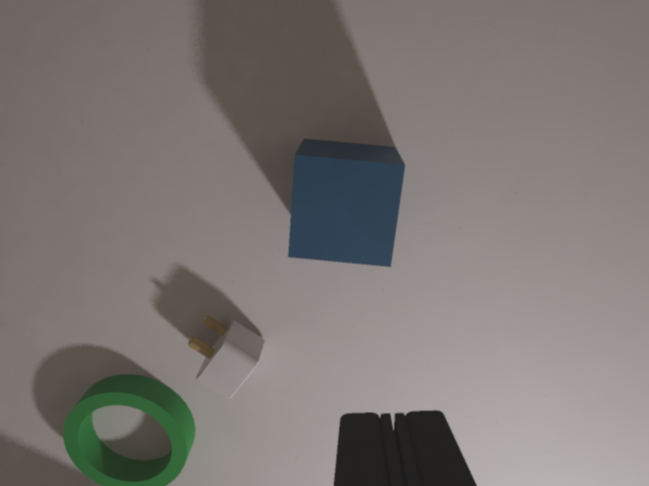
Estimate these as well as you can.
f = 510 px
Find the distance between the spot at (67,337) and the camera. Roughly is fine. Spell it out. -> forty centimetres
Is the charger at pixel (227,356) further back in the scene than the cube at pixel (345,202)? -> yes
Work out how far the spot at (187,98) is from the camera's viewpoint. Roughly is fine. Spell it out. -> thirty-four centimetres
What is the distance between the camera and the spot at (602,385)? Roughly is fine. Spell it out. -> forty centimetres
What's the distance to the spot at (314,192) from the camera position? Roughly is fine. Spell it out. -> twenty-nine centimetres
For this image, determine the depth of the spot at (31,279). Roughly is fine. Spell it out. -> thirty-nine centimetres
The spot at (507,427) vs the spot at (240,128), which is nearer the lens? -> the spot at (240,128)
